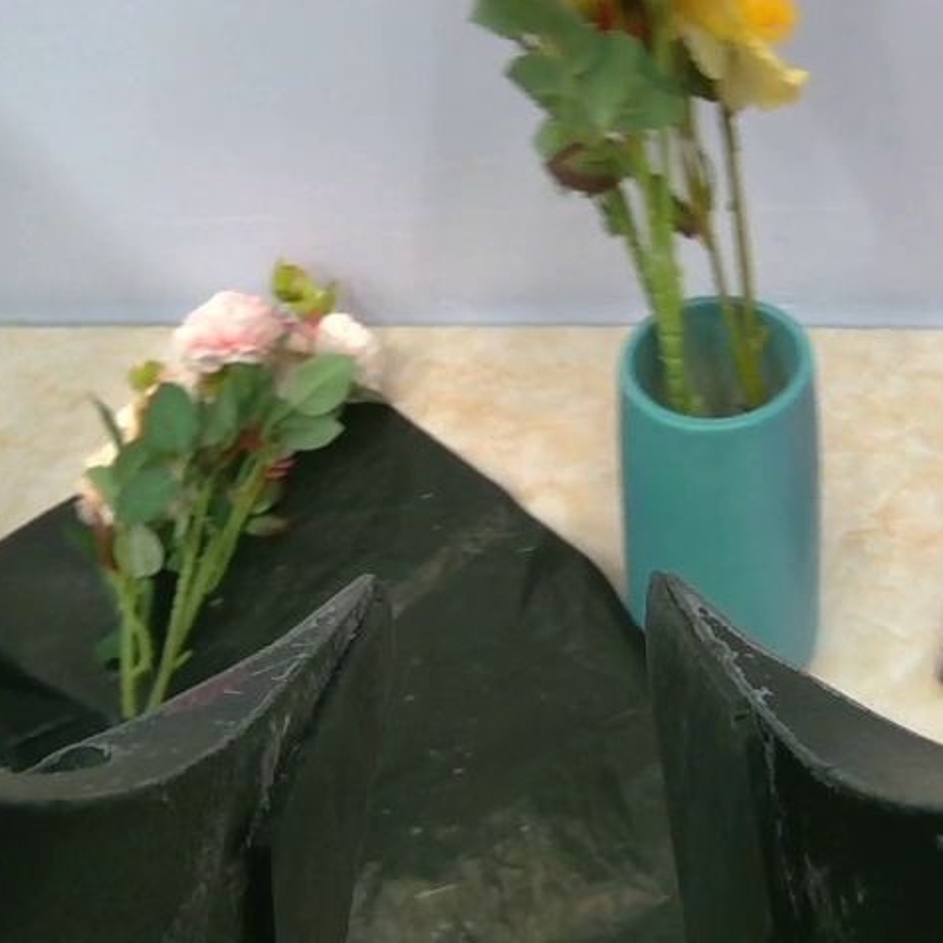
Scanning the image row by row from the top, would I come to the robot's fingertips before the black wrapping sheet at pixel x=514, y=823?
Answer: Yes
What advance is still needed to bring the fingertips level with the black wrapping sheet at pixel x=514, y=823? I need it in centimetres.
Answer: Approx. 6 centimeters
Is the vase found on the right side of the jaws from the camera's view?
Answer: Yes
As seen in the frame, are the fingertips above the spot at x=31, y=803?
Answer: Yes
